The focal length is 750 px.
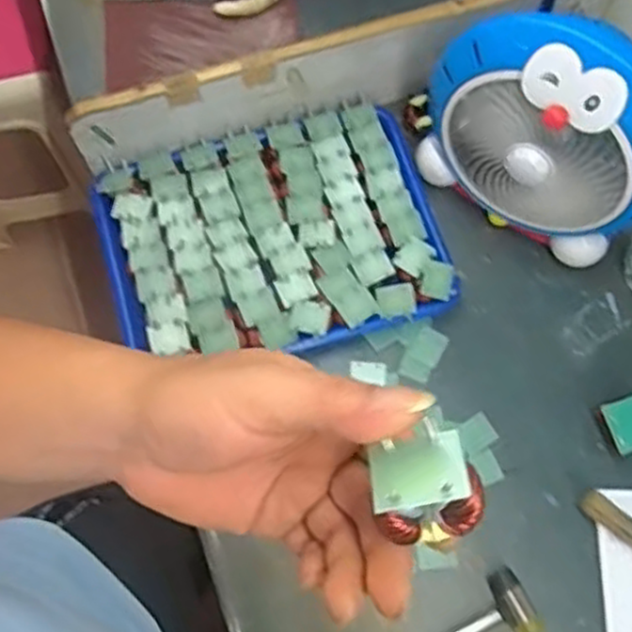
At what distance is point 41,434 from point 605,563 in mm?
565

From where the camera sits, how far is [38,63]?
1.21 meters

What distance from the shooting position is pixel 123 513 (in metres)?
0.95

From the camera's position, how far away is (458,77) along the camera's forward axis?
2.210 ft

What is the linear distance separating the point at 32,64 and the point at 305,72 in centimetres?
66.3

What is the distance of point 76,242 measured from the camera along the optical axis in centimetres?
158.6

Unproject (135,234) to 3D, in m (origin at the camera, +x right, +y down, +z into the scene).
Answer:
(-0.180, -0.082, 0.751)

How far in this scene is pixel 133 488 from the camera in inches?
13.29

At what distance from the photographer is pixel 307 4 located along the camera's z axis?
0.91 metres

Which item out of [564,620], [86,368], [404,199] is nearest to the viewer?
[86,368]

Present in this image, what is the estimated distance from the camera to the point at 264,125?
0.80 meters

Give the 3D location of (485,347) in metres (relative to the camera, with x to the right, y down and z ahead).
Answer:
(0.173, 0.032, 0.765)

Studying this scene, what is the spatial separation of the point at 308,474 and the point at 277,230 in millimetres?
447

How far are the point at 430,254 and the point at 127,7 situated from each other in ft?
1.59

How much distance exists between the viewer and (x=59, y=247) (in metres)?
1.60

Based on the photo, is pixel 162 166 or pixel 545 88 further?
pixel 162 166

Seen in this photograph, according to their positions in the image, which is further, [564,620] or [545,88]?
[564,620]

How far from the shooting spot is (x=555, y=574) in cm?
69.5

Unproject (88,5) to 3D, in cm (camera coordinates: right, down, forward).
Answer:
(-27.8, -38.1, 91.0)

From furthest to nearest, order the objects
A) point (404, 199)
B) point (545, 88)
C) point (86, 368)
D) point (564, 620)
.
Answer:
point (404, 199), point (564, 620), point (545, 88), point (86, 368)

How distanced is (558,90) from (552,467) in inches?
13.81

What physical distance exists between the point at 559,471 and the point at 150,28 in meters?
0.67

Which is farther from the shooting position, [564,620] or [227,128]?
[227,128]
